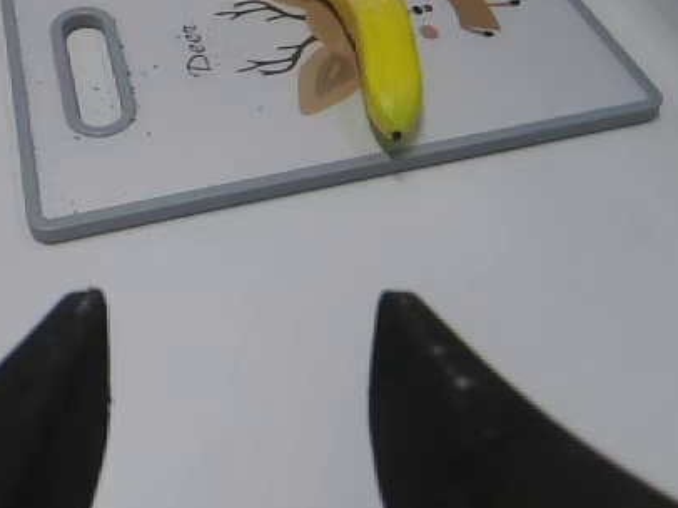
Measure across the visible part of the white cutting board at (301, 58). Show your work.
Real size: about 35.1 cm
Endpoints: (16, 106), (586, 11)
Size in pixels = sqrt((586 - 16)^2 + (106 - 11)^2) = 578 px
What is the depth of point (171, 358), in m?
0.365
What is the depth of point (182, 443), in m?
0.340
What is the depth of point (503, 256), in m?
0.403
